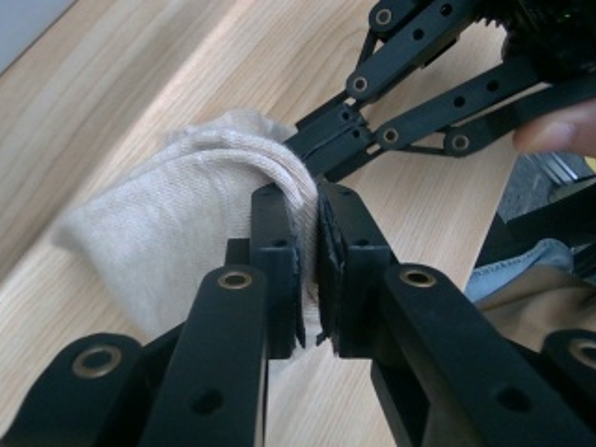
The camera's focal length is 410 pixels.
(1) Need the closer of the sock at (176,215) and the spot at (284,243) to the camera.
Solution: The spot at (284,243) sits closer.
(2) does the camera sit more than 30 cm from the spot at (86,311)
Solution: No.
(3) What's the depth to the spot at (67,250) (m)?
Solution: It's roughly 0.138 m from the lens.
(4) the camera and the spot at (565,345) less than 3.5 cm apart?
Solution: No.
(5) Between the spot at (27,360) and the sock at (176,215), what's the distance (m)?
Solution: About 0.074 m, straight-line.
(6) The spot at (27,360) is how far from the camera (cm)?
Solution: Around 12.9 cm.
